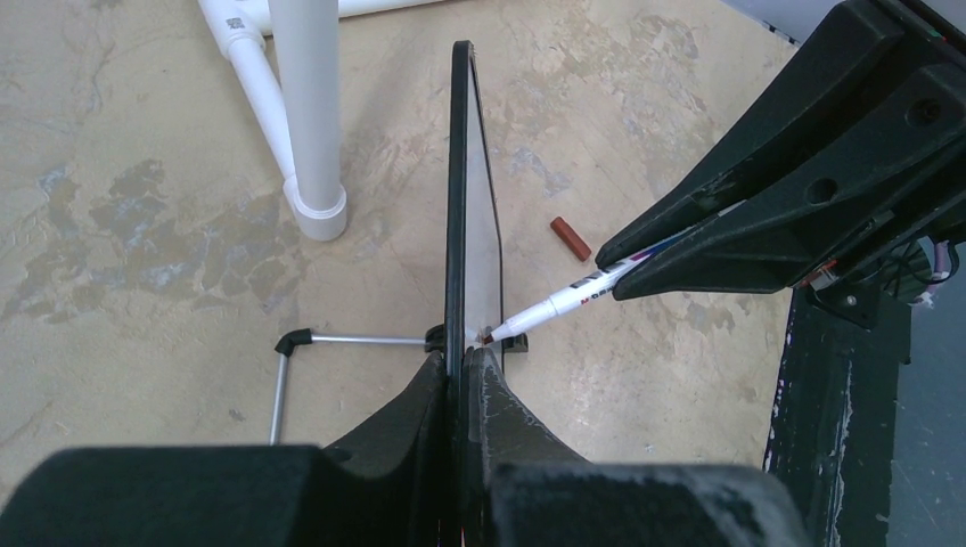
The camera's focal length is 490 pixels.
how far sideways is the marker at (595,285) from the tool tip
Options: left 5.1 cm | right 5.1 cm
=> right 5.1 cm
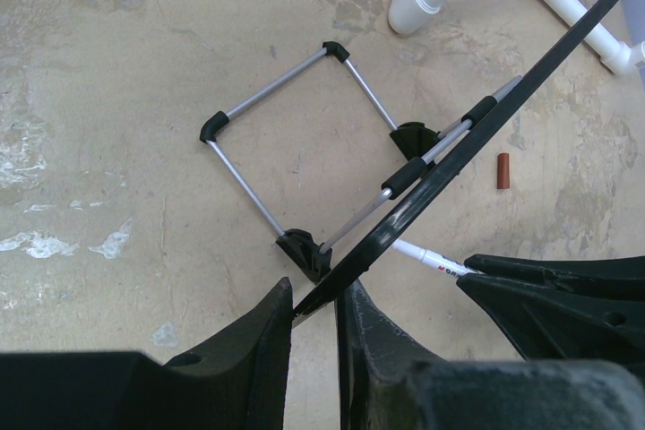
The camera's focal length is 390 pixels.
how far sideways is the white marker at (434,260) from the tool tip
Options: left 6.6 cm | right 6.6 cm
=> right 6.6 cm
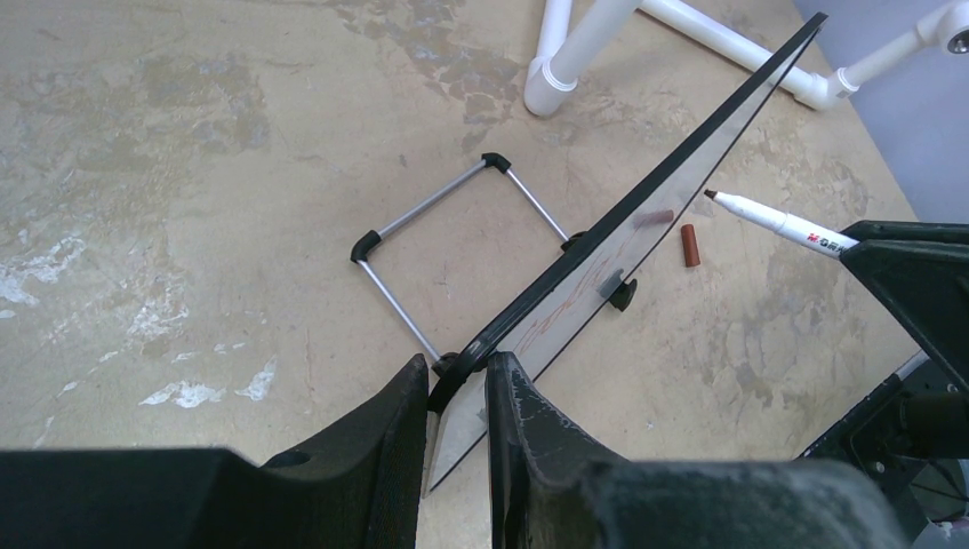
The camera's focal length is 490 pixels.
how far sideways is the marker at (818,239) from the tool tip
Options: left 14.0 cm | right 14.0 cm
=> right 14.0 cm
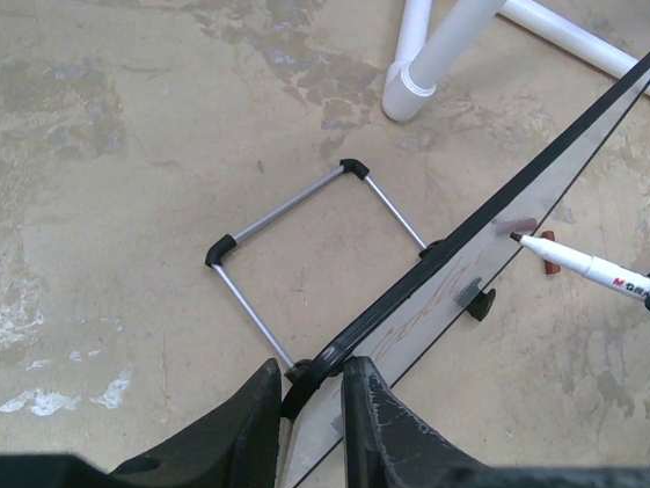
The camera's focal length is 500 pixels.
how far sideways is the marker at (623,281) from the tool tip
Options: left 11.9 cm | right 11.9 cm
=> right 11.9 cm
